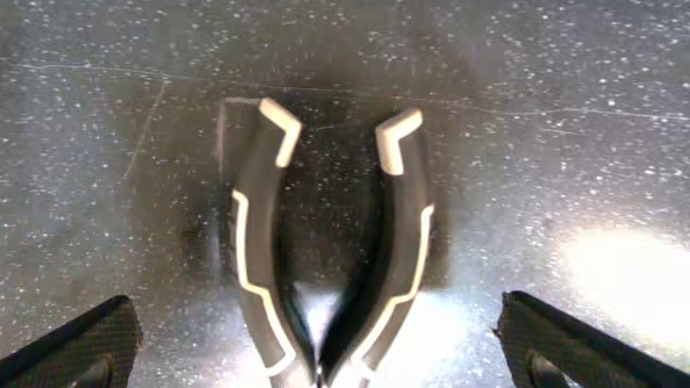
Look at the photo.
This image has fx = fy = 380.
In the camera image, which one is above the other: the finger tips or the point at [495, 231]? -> the point at [495, 231]
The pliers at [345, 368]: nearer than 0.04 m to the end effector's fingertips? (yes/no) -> yes
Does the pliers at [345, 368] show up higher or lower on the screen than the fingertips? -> lower
